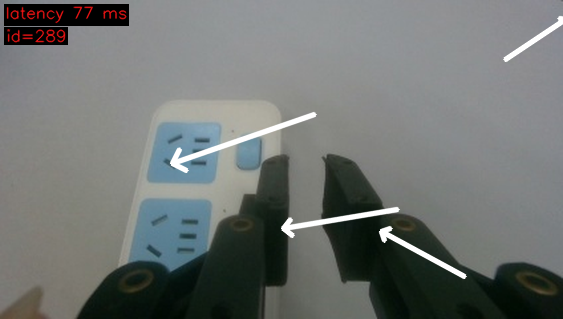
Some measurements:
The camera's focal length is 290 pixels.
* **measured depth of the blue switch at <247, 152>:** 0.138 m
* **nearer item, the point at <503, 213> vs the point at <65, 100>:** the point at <503, 213>
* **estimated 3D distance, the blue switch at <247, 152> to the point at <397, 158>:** 0.096 m
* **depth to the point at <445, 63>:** 0.205 m
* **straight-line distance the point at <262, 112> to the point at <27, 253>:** 0.151 m
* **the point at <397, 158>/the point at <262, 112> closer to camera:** the point at <262, 112>
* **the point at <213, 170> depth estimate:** 0.139 m
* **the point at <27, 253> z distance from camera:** 0.158 m
